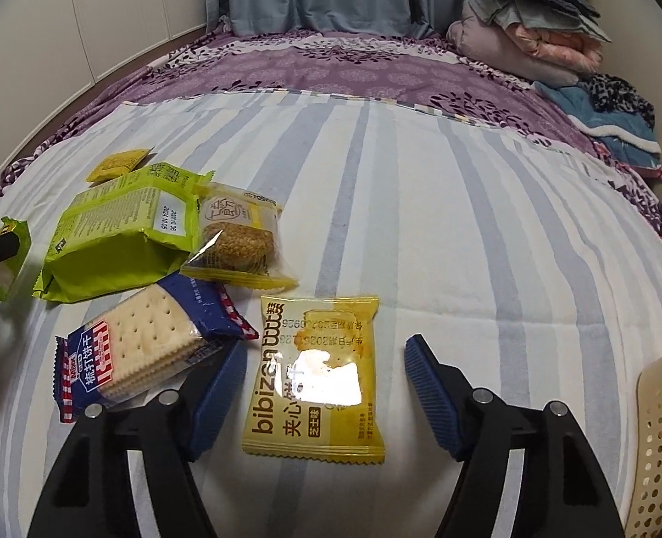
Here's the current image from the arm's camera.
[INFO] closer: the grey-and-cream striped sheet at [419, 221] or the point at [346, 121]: grey-and-cream striped sheet at [419, 221]
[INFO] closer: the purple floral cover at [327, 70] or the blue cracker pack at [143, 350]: blue cracker pack
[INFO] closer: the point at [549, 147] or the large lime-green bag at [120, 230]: large lime-green bag at [120, 230]
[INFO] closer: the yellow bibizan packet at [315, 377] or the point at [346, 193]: yellow bibizan packet at [315, 377]
